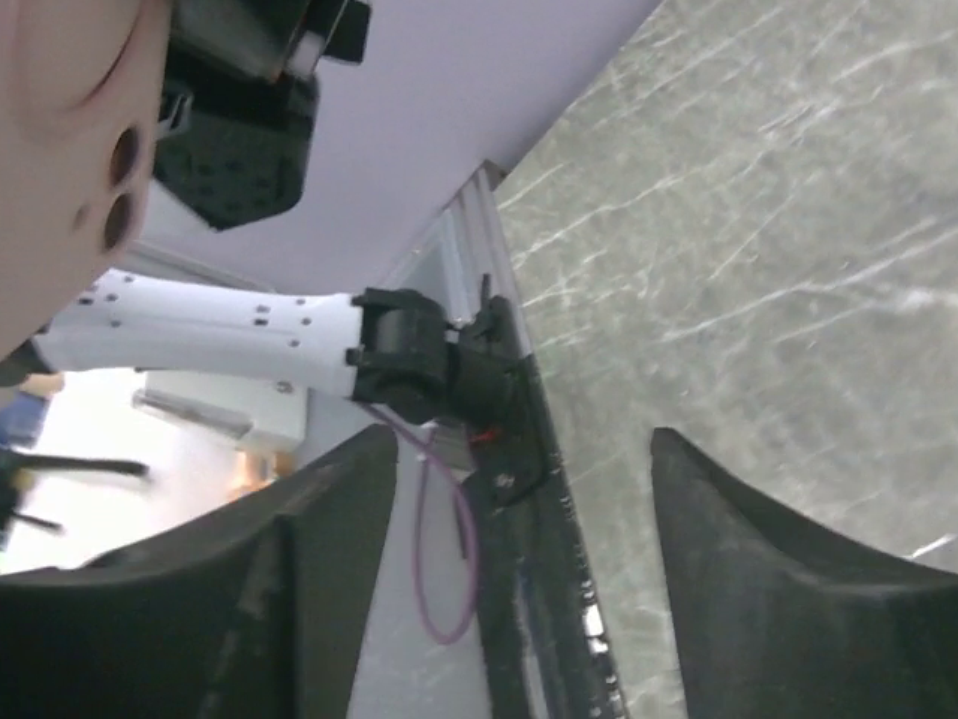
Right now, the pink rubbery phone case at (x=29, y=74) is 108 mm from the gripper tips.
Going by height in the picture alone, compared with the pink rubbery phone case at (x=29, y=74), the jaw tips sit lower.
